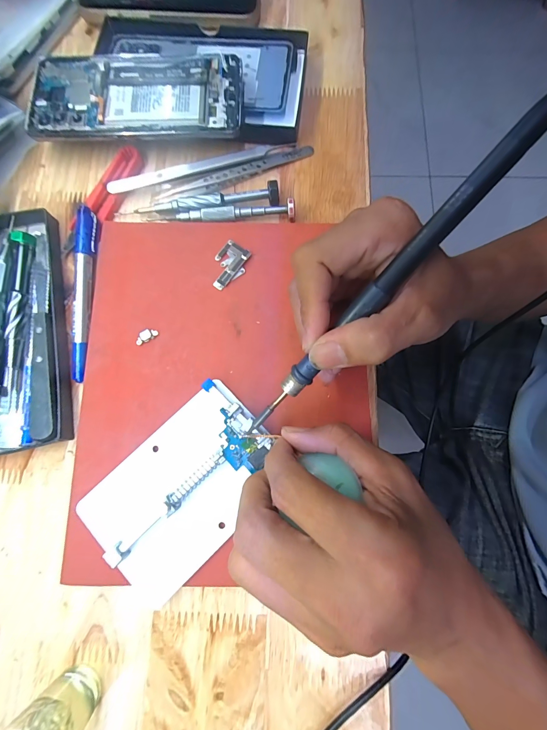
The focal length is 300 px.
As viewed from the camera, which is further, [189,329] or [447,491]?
[447,491]

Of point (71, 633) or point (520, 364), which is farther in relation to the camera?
point (520, 364)

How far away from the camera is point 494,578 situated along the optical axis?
286mm

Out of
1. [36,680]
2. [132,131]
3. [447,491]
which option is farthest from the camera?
[447,491]

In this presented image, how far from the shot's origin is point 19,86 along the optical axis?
0.263 metres

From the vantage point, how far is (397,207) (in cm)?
14.2

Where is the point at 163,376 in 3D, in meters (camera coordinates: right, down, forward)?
(-0.077, 0.008, 0.211)

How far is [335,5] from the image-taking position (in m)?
0.286

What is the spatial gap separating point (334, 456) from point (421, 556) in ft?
0.184

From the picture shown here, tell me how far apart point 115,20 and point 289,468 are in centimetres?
39.4

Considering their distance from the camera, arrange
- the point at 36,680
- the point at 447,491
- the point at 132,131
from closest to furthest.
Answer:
the point at 36,680
the point at 132,131
the point at 447,491

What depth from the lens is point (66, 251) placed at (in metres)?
0.232

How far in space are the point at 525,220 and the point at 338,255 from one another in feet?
4.671

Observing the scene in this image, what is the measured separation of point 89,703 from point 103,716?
11 millimetres

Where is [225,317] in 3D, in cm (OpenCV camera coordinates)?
(-3.5, -3.4, 21.9)

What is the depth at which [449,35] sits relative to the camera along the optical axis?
107.4 centimetres

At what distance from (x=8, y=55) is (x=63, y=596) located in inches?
16.17

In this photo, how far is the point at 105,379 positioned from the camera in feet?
0.687

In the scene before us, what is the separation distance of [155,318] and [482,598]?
245mm

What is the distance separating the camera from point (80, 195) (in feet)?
0.804

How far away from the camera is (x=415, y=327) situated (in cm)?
14.4

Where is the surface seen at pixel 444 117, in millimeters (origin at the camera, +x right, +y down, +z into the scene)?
(642, -927, 1138)

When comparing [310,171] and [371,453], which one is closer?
[371,453]
